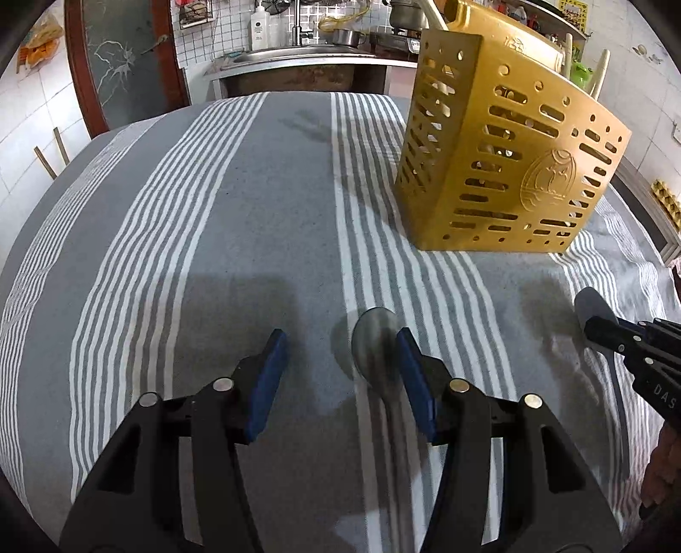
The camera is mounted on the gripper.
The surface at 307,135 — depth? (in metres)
0.234m, roughly.
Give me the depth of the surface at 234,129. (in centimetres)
Roughly 24.4cm from the viewpoint.
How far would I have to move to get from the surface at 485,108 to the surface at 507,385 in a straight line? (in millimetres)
Close to 137mm.
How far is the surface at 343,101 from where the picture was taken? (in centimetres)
Approximately 29.7cm.
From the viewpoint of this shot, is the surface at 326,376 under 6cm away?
No
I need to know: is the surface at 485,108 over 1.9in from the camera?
Yes
